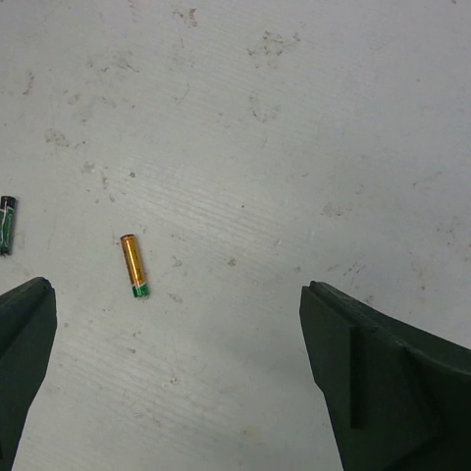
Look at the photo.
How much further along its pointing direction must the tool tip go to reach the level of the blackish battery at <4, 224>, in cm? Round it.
12

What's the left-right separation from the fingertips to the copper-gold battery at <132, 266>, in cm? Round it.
left by 3

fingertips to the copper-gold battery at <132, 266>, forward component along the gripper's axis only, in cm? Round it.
9

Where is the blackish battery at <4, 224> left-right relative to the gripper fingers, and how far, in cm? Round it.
left by 13

